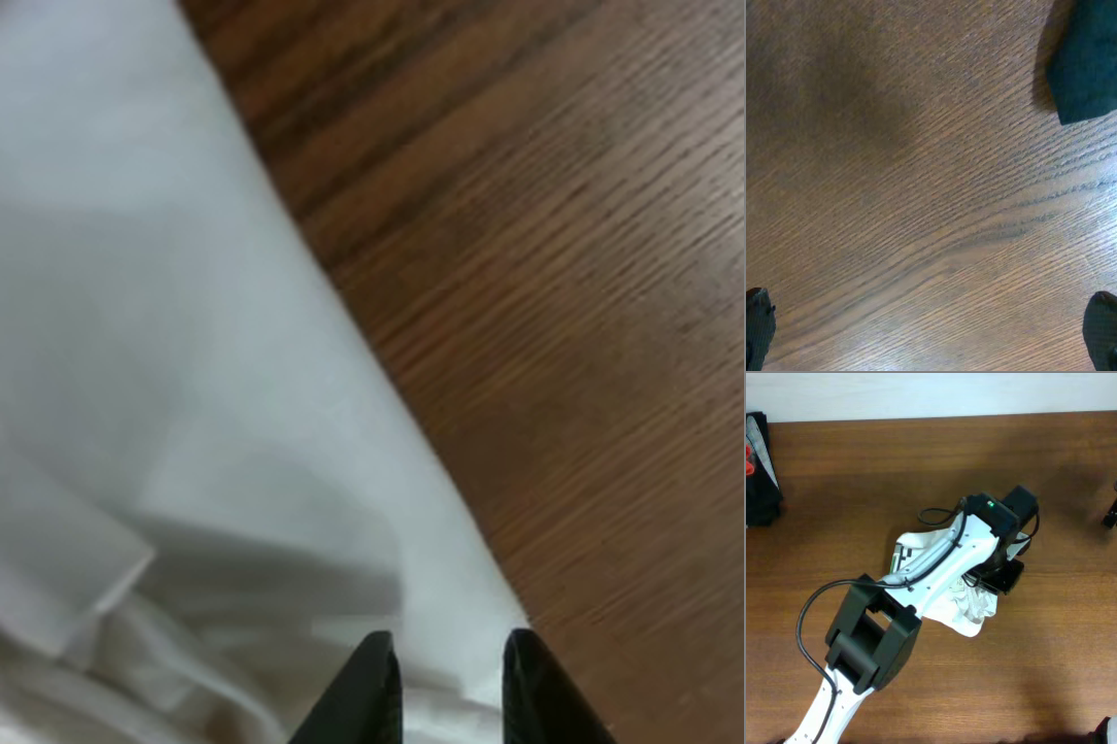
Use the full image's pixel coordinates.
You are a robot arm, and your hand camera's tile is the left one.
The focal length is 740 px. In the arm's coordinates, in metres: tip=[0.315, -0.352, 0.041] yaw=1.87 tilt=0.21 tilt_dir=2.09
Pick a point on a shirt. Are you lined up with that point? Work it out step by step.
Shirt: pixel (73, 387)
Going straight down, the gripper lands at: (405, 490)
Error right in the picture ≈ -0.053 m
Error up in the picture ≈ 0.026 m
Picture right, in the arm's axes = (cos(yaw), sin(yaw)) = (cos(1.87), sin(1.87)) = (-0.295, 0.956)
Picture up, in the arm's axes = (-sin(yaw), cos(yaw)) = (-0.956, -0.295)
Move = error right × picture right + error up × picture up = -0.053 × (-0.295, 0.956) + 0.026 × (-0.956, -0.295) = (-0.009, -0.058) m
Goal = tip + move = (0.315, -0.352) + (-0.009, -0.058) = (0.306, -0.410) m
Distance to move = √((-0.009)² + (-0.058)²) = 0.059 m
Lined up (within 0.02 m)? 0.059 ≥ 0.02, so no
